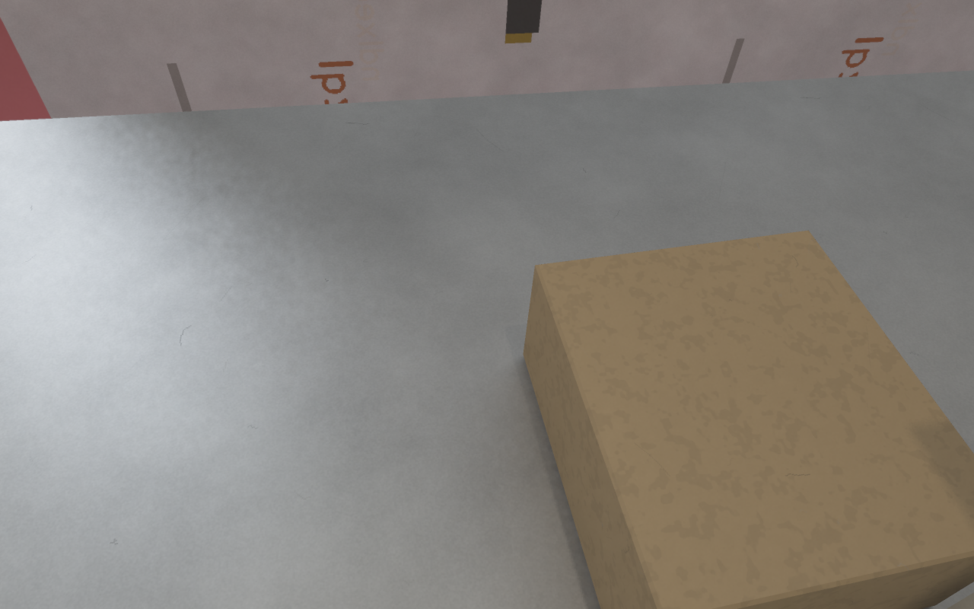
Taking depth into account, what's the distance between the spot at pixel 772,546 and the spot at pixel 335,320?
14.8 centimetres.
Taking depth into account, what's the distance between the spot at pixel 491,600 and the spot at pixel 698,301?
9.4 centimetres.
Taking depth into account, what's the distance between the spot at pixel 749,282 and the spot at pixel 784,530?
7.1 centimetres.
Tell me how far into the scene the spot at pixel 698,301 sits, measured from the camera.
18.6 centimetres.
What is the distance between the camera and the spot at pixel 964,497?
15.2 centimetres.
